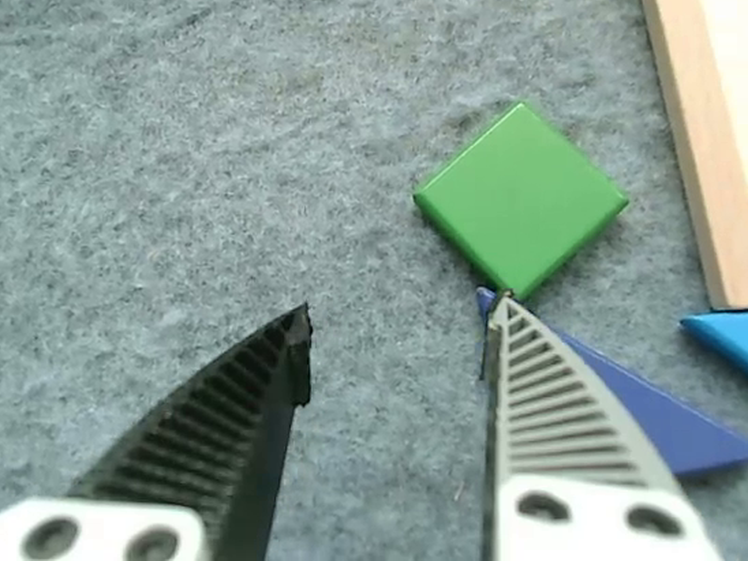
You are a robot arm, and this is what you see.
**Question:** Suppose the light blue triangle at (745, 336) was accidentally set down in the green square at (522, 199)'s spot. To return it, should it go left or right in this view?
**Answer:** right

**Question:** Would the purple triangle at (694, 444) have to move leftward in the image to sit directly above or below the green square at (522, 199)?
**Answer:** yes

